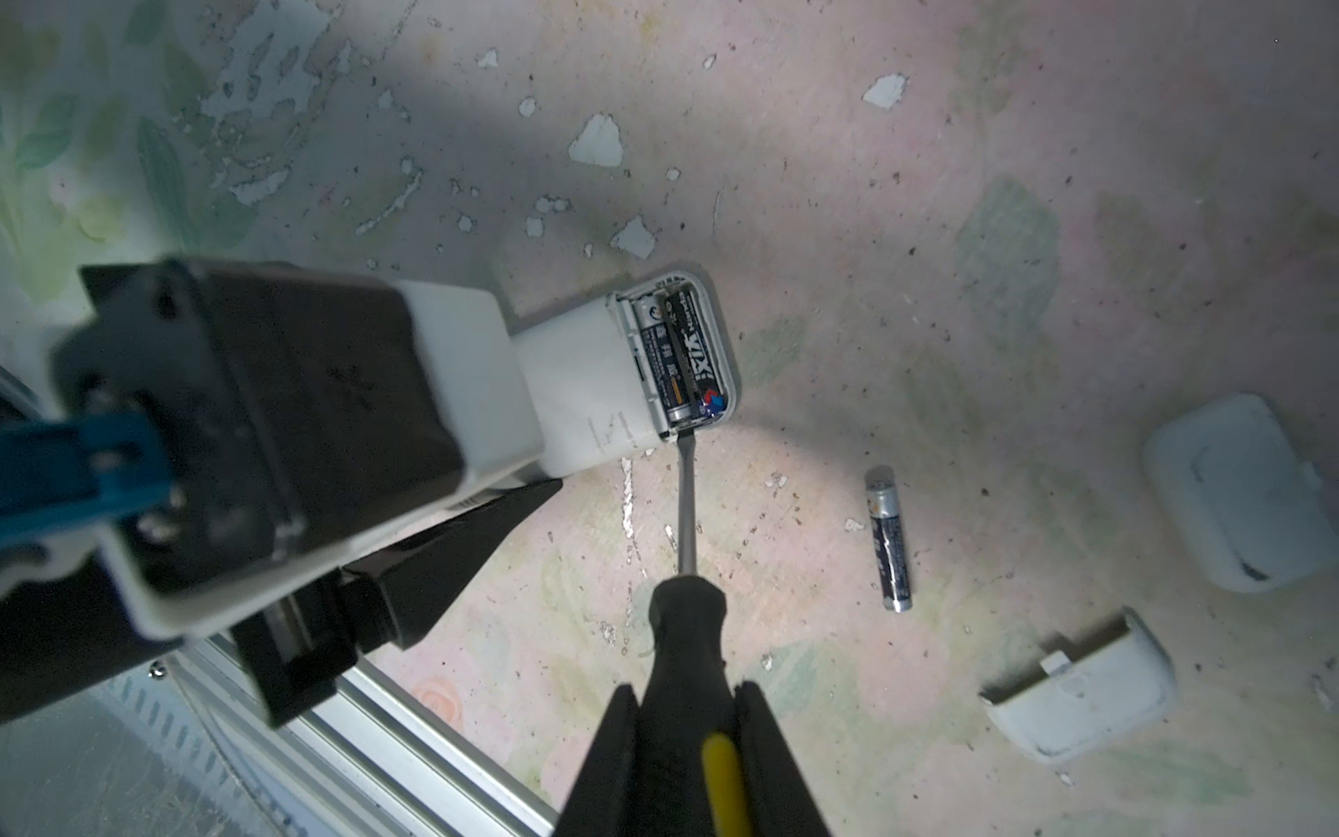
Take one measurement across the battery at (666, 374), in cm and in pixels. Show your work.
True size ≈ 4.4 cm
Edges: (642, 298), (682, 421)
Size in the image = √((682 − 642)² + (421 − 298)²) = 129 px
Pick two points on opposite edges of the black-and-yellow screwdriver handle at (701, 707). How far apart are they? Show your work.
True size ≈ 1.7 cm
Edges: (641, 703), (735, 710)
Size in the image = √((735 − 641)² + (710 − 703)²) = 94 px
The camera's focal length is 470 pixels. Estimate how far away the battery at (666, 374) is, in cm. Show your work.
Distance from the camera = focal length × true size / size in the image = 470 × 4.4 / 129 = 16.0 cm
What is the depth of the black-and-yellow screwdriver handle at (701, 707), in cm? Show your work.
Distance from the camera = focal length × true size / size in the image = 470 × 1.7 / 94 = 8.5 cm
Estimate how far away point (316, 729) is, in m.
0.25
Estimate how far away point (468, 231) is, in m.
0.19
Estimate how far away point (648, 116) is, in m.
0.17
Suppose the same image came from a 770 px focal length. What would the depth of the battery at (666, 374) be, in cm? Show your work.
Distance from the camera = focal length × true size / size in the image = 770 × 4.4 / 129 = 26.3 cm
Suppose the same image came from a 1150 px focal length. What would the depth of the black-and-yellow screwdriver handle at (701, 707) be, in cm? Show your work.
Distance from the camera = focal length × true size / size in the image = 1150 × 1.7 / 94 = 20.8 cm
